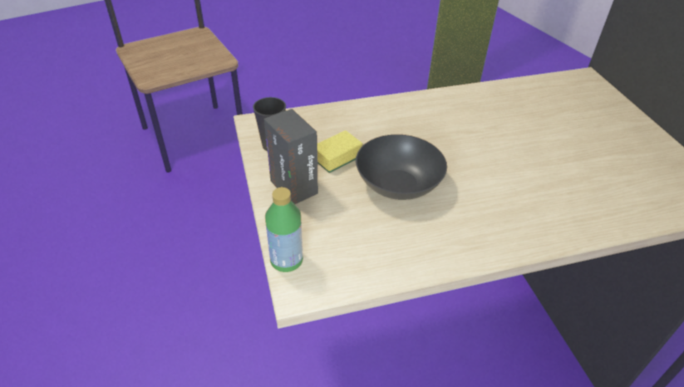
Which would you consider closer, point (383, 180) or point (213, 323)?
point (383, 180)

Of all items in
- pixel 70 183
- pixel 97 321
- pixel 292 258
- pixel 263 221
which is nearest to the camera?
pixel 292 258

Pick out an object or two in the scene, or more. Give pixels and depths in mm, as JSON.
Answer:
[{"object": "box", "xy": [292, 154], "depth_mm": 1003}, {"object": "sponge", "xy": [337, 151], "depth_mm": 1158}, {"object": "bottle", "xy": [284, 232], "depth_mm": 893}, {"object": "bowl", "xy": [401, 166], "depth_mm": 1178}]

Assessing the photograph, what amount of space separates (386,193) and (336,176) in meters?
0.153

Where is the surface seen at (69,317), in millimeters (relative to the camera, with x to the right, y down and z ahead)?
(-978, 445, 1915)

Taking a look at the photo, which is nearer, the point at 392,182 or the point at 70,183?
the point at 392,182

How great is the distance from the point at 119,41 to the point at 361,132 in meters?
1.611

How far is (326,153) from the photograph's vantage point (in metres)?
1.153

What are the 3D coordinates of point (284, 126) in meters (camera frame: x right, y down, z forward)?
(-0.109, -0.127, 1.012)

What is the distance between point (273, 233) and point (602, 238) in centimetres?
64.3

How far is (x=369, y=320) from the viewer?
75.98 inches

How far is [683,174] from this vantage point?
1.185m

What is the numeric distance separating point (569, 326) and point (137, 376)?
1.470 m

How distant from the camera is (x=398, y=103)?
1.367 meters

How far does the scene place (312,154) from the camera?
1035mm

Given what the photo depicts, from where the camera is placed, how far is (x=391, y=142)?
117.6cm

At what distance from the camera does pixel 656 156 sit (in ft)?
4.037

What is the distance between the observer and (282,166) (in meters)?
1.046
